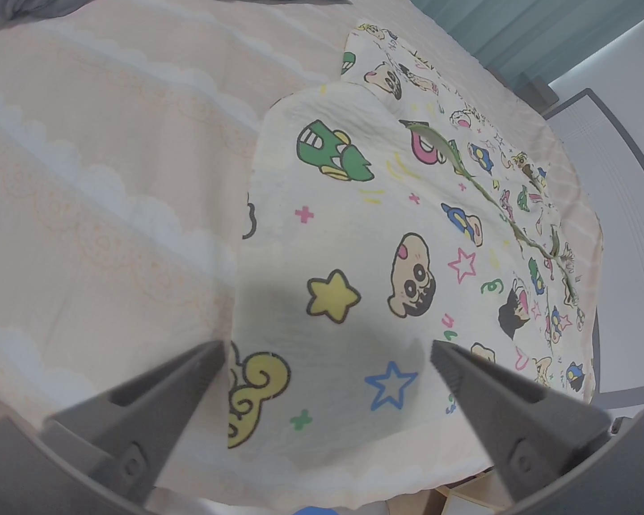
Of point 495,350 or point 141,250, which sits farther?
point 495,350

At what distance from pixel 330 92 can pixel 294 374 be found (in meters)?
0.147

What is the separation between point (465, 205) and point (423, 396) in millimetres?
147

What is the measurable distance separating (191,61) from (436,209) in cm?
18.9

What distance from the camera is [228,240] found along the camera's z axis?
0.301 ft

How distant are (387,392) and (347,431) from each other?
2.4 cm

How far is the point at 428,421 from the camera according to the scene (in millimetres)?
106

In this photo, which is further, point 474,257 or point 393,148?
point 474,257

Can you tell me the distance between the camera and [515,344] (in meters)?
0.155

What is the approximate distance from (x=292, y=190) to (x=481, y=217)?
17.1cm

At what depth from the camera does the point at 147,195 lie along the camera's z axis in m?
0.081

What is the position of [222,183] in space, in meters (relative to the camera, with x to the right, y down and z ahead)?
(-0.045, -0.033, 0.097)

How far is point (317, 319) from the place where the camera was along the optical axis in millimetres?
90

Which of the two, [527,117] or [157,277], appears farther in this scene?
[527,117]

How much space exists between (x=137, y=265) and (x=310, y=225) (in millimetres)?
72

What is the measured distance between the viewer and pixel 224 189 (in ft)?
0.316

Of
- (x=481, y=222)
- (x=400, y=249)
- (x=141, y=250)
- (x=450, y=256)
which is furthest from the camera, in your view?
(x=481, y=222)

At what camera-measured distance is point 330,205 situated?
10.6 cm

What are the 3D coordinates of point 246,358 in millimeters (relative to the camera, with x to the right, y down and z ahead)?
(-26, 35, 76)

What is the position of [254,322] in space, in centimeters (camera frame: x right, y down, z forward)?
(-2.5, 2.4, 8.2)

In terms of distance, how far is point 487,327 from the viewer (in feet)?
0.468

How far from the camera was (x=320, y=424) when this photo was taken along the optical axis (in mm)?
78

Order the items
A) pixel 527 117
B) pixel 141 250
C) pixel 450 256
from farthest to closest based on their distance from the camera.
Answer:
1. pixel 527 117
2. pixel 450 256
3. pixel 141 250
